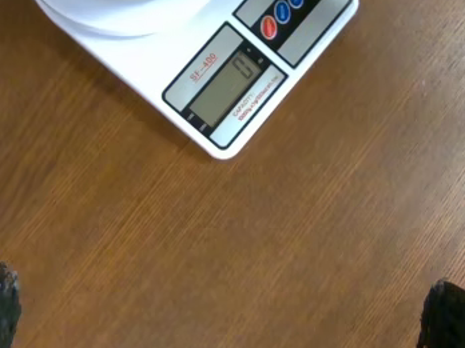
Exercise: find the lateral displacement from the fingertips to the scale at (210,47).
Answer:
Left: 1.1 centimetres
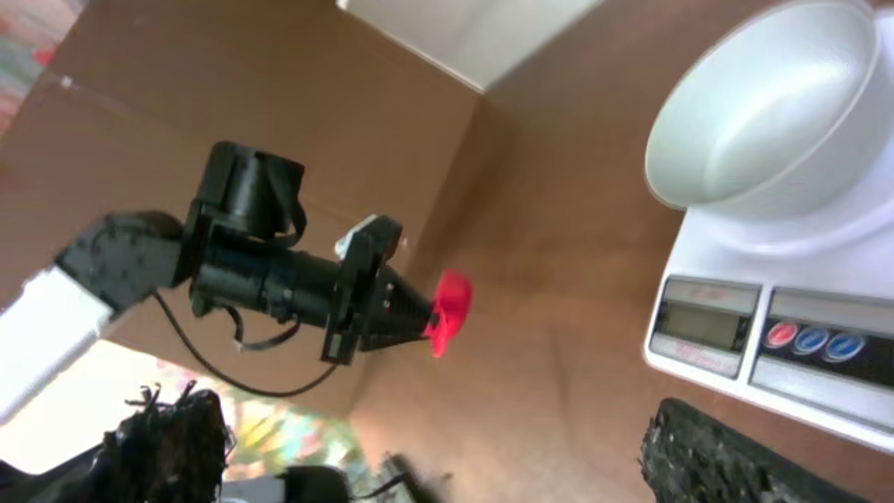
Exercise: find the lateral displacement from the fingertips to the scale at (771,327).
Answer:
Right: 17.6 centimetres
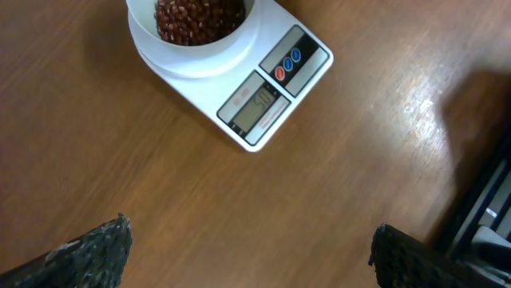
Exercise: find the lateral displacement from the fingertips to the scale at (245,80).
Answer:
Left: 1.1 centimetres
